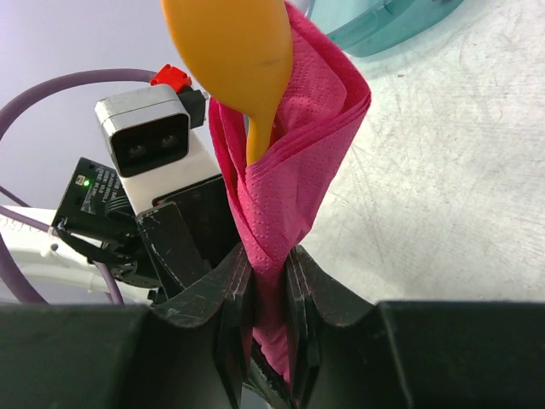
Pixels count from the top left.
hey which is further back, the spot at pixel (271, 49) or the spot at pixel (35, 16)
The spot at pixel (35, 16)
Which is at a greater distance from the camera, the spot at pixel (134, 18) or the spot at pixel (80, 277)?
The spot at pixel (134, 18)
What's the depth to the spot at pixel (282, 339)?
About 0.121 m
Of the spot at pixel (218, 71) and the spot at pixel (48, 243), which one is farther from the camera?
The spot at pixel (48, 243)
Checking: how far is the spot at pixel (282, 339) from the spot at pixel (80, 277)?
About 0.383 m
